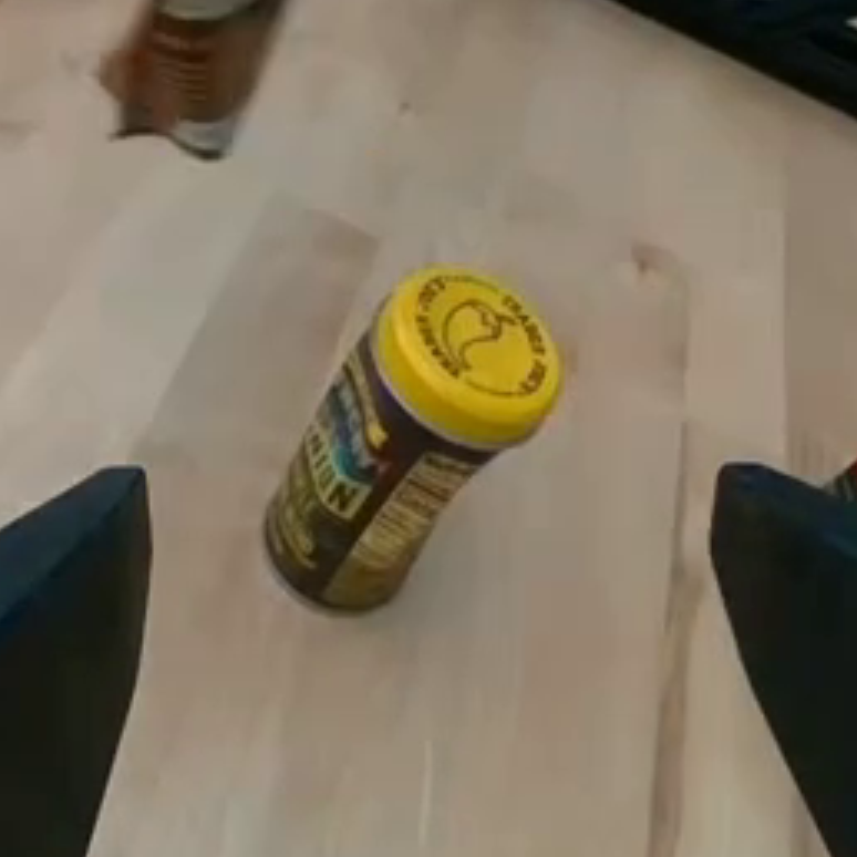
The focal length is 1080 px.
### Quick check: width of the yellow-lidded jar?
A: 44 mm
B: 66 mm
A

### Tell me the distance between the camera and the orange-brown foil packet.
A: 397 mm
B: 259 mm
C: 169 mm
B

